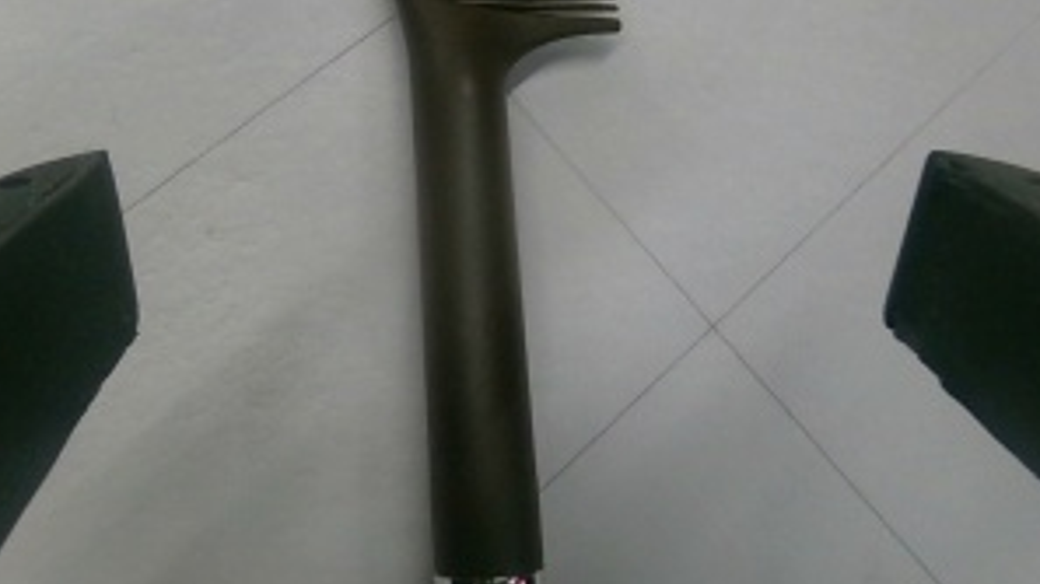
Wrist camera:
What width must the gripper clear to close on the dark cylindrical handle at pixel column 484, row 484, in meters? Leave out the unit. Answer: 0.018
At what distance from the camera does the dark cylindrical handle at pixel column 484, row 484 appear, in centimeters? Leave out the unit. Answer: 13.3
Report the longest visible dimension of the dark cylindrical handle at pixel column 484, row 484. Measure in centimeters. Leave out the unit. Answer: 9.7
